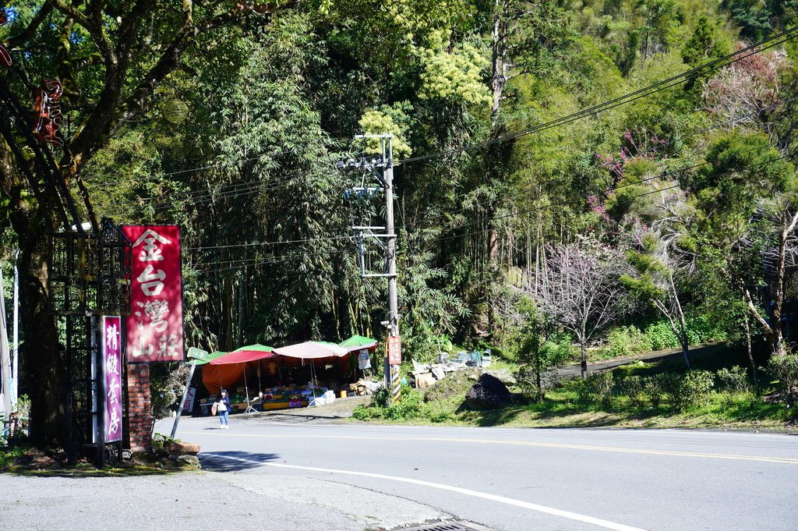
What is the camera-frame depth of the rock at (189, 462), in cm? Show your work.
Opposite edges: (176, 459), (200, 463)
True span across the line of sight ≈ 38.2 cm
Span in pixels = √((200 − 176)² + (463 − 459)²) = 24 px
Focal length ≈ 760 px
Distance from the camera = focal length × true span ÷ span in pixels = 760 × 38.2 ÷ 24 = 1209.7 cm
